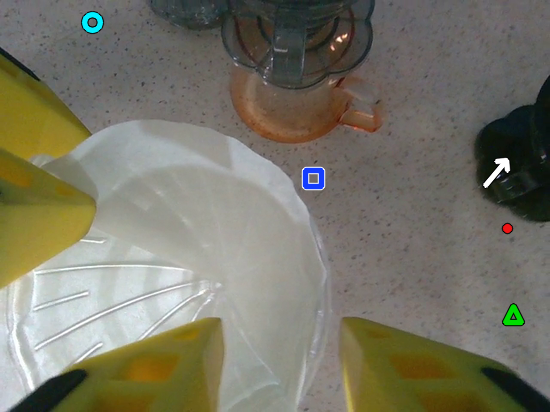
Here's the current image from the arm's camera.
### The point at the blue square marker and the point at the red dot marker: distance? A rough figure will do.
0.16 m

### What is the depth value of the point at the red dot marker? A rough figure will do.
0.27 m

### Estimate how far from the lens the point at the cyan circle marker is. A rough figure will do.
0.31 m

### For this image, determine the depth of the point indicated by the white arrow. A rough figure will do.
0.25 m

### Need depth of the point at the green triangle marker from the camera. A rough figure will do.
0.26 m

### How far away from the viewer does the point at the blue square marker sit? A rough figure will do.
0.28 m

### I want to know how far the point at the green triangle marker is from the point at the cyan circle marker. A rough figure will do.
0.45 m

